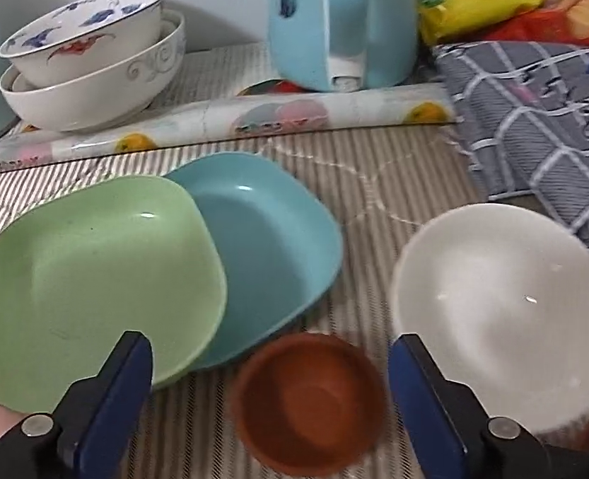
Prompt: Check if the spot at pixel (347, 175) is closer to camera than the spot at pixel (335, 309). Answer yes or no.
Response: No

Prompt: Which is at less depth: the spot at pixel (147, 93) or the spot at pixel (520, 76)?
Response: That would be the spot at pixel (520, 76).

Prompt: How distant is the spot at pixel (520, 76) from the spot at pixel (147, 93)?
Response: Roughly 31 centimetres in a straight line.

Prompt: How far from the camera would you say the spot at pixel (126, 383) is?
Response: 9 centimetres from the camera.

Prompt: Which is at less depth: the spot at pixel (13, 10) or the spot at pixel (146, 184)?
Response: The nearer one is the spot at pixel (146, 184).

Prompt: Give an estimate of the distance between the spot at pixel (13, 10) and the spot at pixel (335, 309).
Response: Best guess: 51 centimetres.

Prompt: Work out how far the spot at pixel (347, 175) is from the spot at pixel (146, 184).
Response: My estimate is 15 centimetres.

